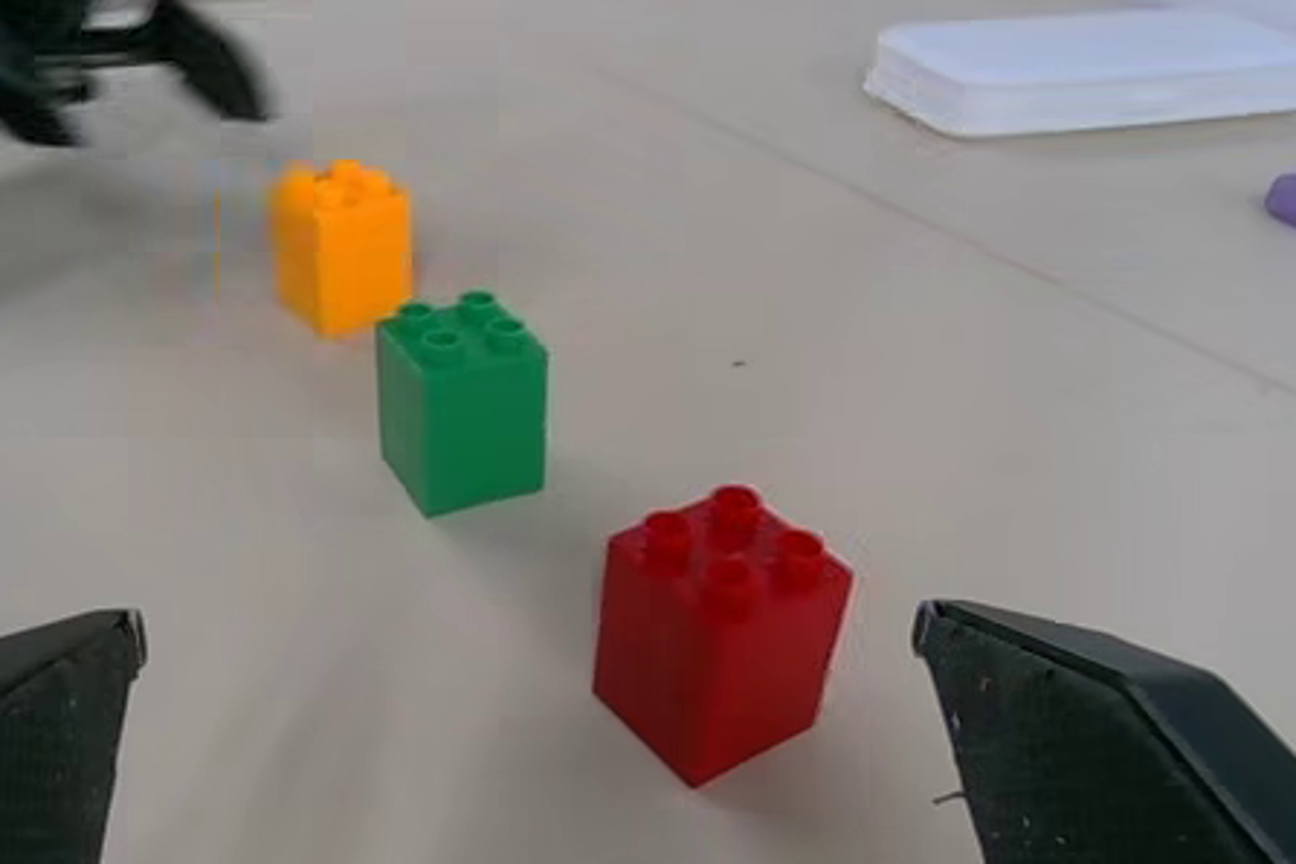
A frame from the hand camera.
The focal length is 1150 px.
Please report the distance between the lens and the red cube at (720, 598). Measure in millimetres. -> 182 mm
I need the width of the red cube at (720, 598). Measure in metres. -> 0.048 m
